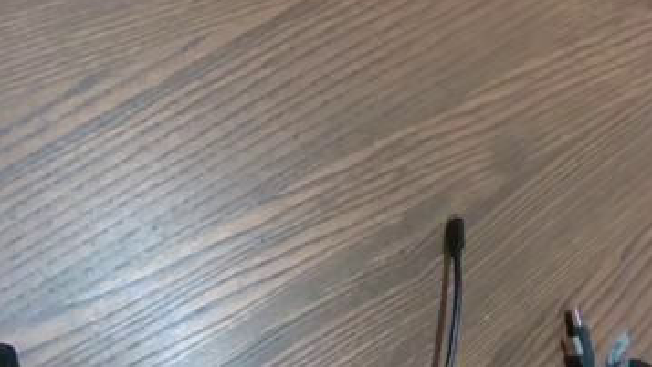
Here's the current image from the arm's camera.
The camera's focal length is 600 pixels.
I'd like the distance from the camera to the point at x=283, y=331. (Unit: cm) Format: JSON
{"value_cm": 35.5}
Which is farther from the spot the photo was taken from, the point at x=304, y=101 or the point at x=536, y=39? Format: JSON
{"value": "point at x=536, y=39"}
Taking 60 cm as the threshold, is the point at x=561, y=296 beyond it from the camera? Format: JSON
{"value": false}
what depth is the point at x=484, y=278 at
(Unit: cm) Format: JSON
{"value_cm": 41.4}
